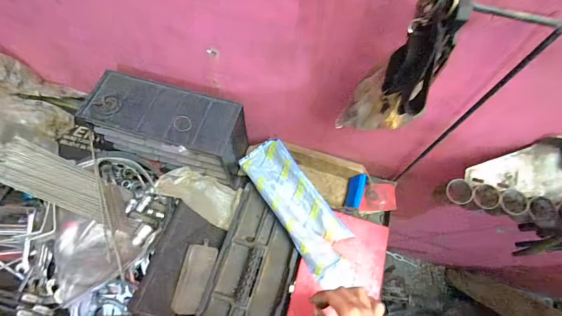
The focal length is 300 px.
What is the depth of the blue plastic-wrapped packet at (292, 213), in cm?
65.2
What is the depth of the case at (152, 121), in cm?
64.5
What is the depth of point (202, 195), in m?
0.648
